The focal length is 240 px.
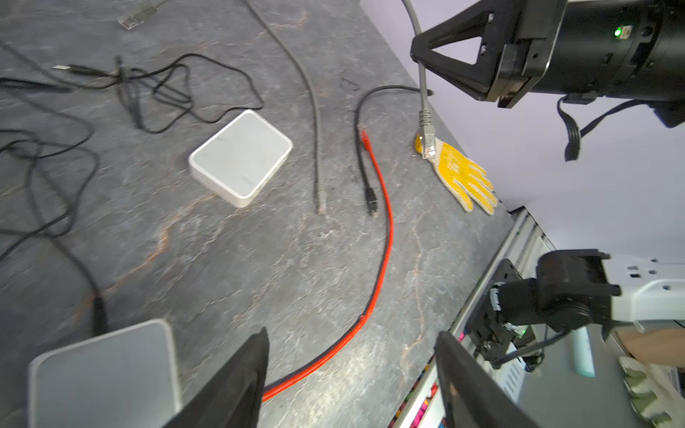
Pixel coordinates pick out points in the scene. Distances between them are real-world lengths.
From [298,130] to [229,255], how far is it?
19.6 cm

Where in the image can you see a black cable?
(370, 202)

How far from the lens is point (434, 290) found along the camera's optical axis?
0.356m

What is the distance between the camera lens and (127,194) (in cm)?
22.5

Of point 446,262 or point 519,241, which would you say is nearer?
point 446,262

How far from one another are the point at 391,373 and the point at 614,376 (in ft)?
1.811

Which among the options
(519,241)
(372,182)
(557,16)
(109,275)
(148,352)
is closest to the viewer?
(557,16)

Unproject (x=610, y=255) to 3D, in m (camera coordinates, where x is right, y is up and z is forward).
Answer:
(0.330, -0.053, 0.301)

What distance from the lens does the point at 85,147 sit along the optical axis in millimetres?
224

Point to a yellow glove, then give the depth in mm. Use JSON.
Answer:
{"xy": [463, 177], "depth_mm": 511}

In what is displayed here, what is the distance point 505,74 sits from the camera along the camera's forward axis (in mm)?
166

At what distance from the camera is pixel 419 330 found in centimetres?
31.6

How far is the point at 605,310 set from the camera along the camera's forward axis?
282 mm

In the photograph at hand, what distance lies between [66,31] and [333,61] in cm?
36.0

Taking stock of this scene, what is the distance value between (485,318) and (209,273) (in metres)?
0.388

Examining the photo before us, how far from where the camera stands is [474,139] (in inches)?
24.79

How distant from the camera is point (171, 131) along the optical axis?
267 millimetres

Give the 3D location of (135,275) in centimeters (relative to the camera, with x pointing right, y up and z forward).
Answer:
(-17.9, -5.1, 20.4)
